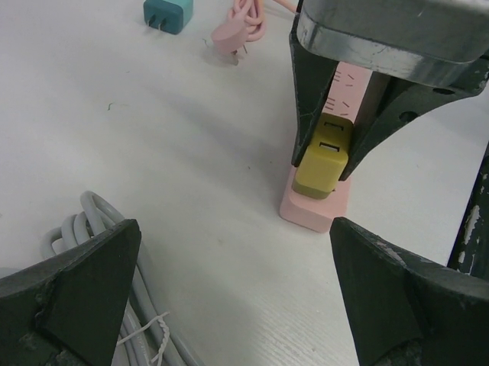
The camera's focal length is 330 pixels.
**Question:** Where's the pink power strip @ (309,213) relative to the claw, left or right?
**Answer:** right

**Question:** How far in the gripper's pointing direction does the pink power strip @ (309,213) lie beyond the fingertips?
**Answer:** 0.052 m

